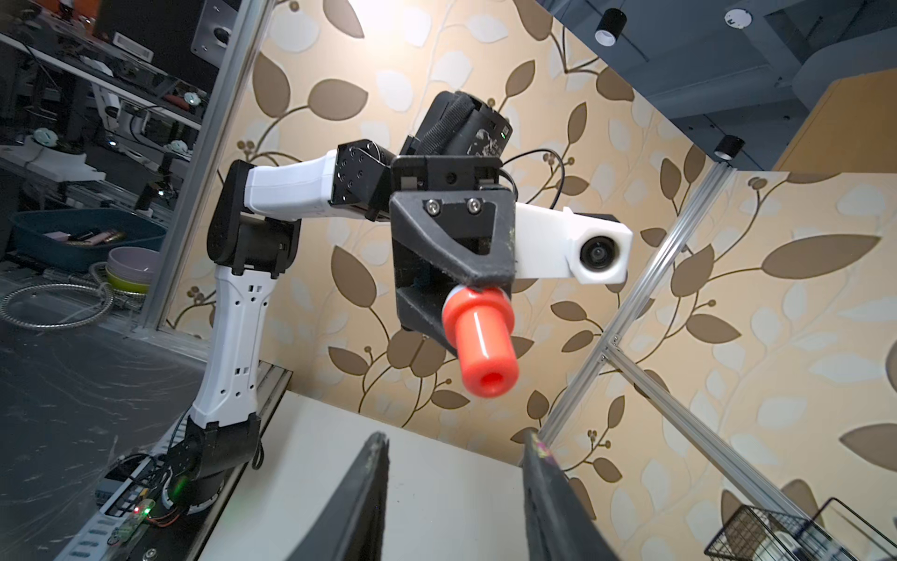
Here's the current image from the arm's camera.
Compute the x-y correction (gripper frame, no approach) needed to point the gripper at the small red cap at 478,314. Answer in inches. 0.3 inches to the right, then 1.2 inches up
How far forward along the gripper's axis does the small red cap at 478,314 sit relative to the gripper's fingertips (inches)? about 1.1 inches
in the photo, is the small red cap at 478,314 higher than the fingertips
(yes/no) yes
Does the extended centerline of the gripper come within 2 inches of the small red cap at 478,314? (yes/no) yes
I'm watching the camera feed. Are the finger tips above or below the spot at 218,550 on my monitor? above
